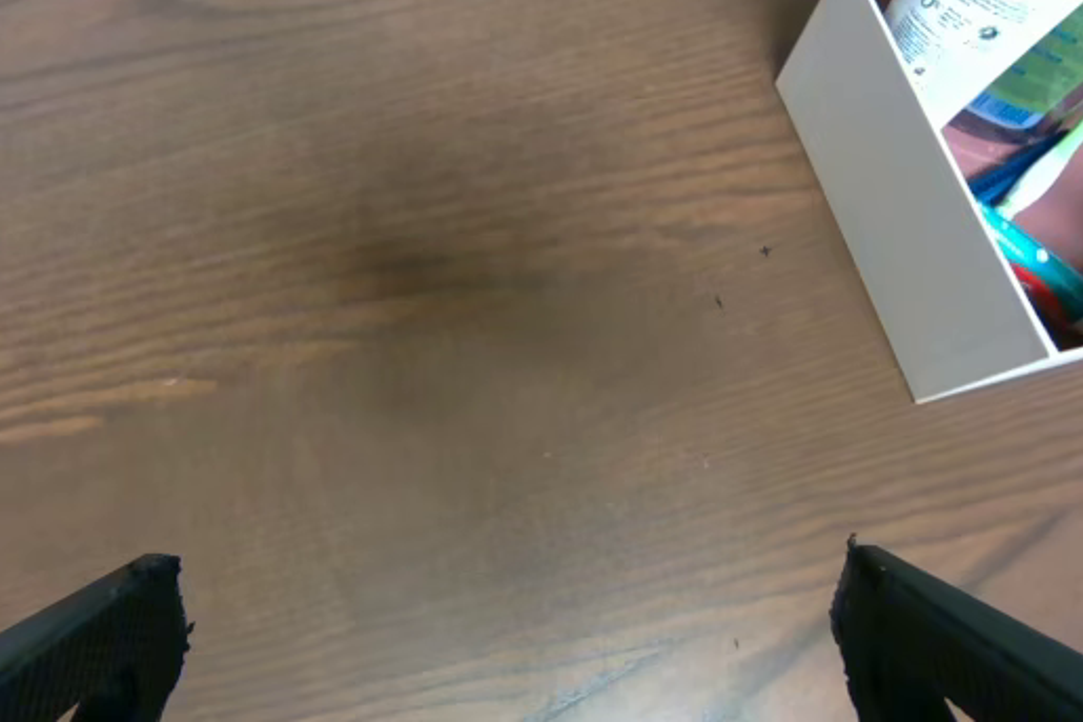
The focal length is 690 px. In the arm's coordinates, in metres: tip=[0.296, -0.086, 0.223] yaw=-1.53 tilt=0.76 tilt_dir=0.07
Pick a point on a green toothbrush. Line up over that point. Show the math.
Green toothbrush: at (1044, 173)
Where the gripper would land: (505, 565)
Offset right in the picture: about 0.270 m
Offset up in the picture: about 0.188 m
Picture right, in the arm's axes = (cos(yaw), sin(yaw)) = (cos(-1.53), sin(-1.53)) = (0.041, -0.999)
Picture up, in the arm's axes = (-sin(yaw), cos(yaw)) = (0.999, 0.041)
Move = offset right * picture right + offset up * picture up = 0.270 * (0.041, -0.999) + 0.188 * (0.999, 0.041) = (0.199, -0.262) m
New position = tip + move = (0.296, -0.086) + (0.199, -0.262) = (0.495, -0.348) m
Distance to move = sqrt(0.199^2 + (-0.262)^2) = 0.329 m
Lined up before the move (within 0.02 m)? 0.329 >= 0.02, so no
